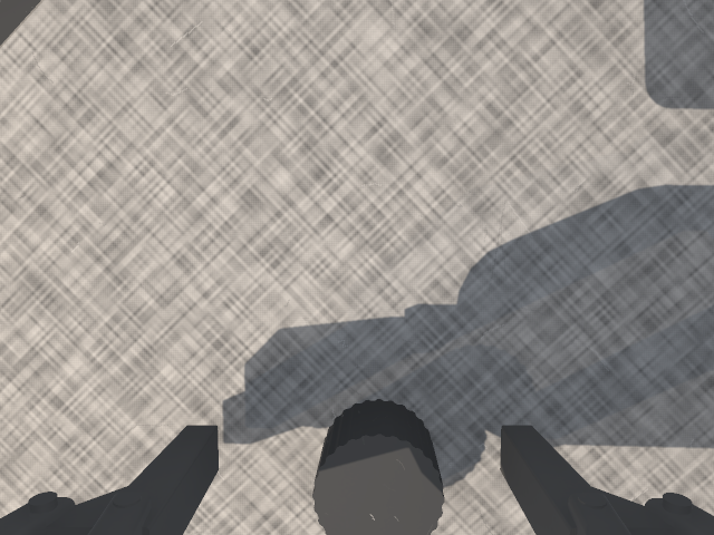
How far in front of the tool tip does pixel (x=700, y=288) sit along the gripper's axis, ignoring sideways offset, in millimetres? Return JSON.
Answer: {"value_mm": 7}
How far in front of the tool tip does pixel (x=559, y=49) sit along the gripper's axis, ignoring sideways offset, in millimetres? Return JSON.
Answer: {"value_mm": 9}
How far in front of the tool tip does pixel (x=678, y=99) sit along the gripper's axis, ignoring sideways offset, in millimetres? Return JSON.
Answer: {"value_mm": 8}
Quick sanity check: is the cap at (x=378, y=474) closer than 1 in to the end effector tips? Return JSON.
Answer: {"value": true}
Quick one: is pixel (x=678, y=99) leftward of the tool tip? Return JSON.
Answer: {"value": false}
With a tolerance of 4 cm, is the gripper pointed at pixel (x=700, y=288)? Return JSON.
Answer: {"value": false}
